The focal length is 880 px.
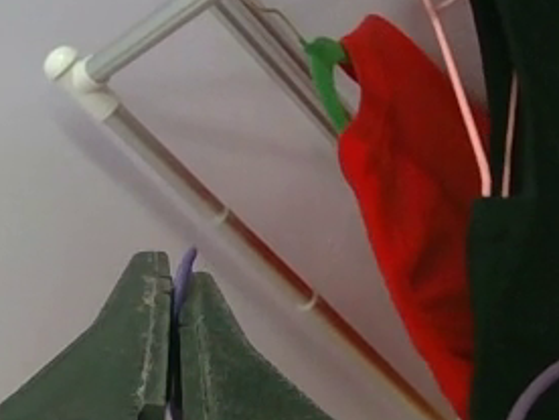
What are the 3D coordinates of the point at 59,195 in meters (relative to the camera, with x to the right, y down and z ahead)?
(-0.176, -0.011, 0.681)

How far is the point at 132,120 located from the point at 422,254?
28.1 cm

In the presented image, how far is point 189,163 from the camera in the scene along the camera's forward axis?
2.534ft

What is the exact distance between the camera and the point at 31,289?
2.132ft

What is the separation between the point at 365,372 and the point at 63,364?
0.78 meters

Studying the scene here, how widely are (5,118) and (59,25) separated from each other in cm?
10.2

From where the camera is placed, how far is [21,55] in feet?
2.24

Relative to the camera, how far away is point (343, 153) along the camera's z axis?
53.5 cm

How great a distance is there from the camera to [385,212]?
506 millimetres

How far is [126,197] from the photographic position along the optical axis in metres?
0.72

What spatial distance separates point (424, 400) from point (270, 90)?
33.2 cm

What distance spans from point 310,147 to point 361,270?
0.13 m

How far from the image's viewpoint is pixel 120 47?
2.031 feet

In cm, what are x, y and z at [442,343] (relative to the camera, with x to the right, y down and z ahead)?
(8.2, 6.8, 46.3)

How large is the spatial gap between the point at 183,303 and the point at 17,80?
59.6 centimetres

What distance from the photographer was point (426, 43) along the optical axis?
79.0 cm

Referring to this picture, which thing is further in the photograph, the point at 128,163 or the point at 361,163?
the point at 128,163

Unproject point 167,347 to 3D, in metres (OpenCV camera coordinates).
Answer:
(-0.014, 0.017, 0.106)

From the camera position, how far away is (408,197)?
20.94 inches
